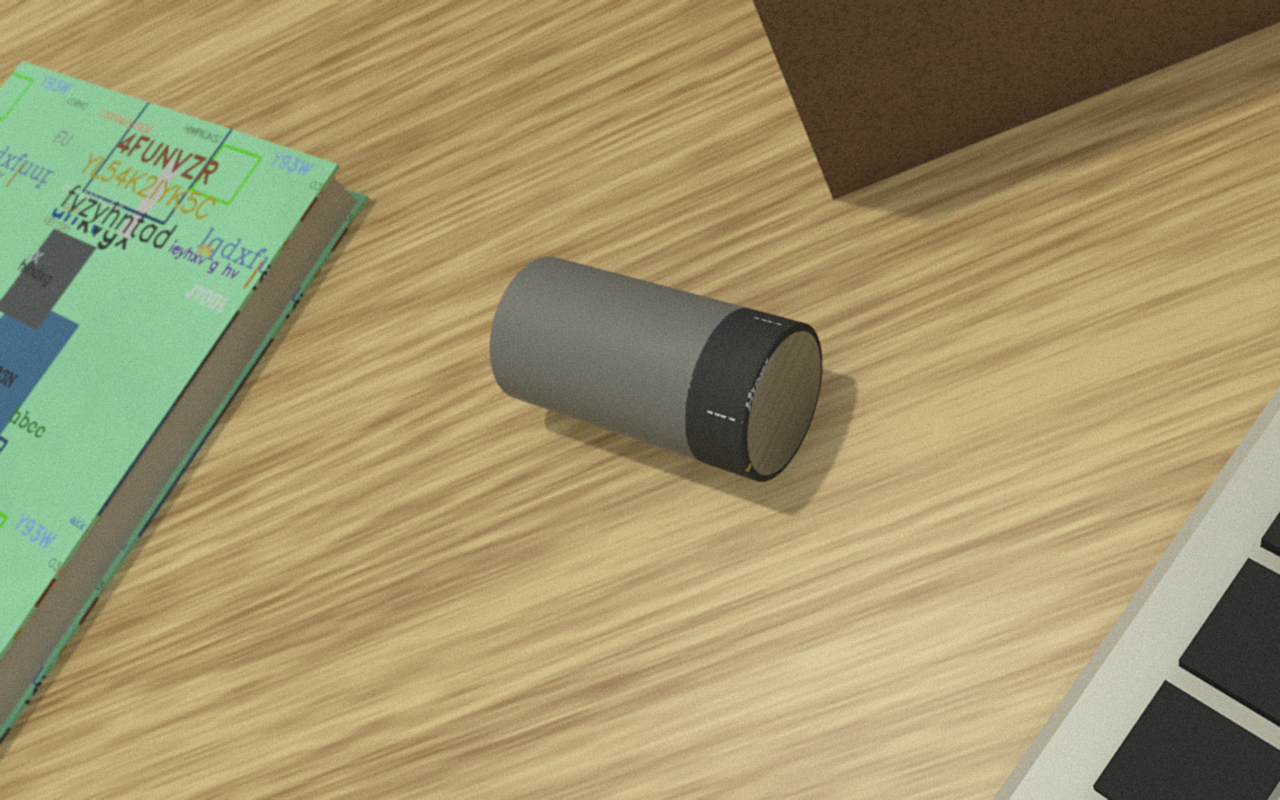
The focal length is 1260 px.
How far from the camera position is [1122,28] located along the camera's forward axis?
0.671 feet

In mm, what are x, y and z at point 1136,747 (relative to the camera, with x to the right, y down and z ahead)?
(60, 42, 153)

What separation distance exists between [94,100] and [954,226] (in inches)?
8.29

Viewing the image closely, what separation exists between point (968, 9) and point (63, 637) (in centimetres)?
20.2

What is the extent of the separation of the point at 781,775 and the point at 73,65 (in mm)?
273

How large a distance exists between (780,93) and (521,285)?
0.229ft

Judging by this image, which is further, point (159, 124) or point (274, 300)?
point (159, 124)

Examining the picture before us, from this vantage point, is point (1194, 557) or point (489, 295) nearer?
point (1194, 557)

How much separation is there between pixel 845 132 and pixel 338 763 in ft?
0.449

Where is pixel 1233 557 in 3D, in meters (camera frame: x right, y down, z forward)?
(0.076, 0.020, 0.162)

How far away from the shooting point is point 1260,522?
162 mm

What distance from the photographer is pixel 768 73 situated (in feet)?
0.808

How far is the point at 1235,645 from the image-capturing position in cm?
15.4

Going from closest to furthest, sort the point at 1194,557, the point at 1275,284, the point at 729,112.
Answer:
the point at 1194,557
the point at 1275,284
the point at 729,112

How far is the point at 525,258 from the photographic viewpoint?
248 mm

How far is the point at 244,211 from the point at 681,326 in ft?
0.387

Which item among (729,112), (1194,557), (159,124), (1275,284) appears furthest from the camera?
(159,124)

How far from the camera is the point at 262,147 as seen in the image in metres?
0.273

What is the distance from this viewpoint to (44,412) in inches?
10.24

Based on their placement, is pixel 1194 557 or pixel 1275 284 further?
pixel 1275 284

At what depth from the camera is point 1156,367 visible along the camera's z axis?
19.1 cm

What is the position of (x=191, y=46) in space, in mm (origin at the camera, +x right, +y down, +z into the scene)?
(-115, -91, 322)

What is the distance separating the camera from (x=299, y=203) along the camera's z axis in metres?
0.260
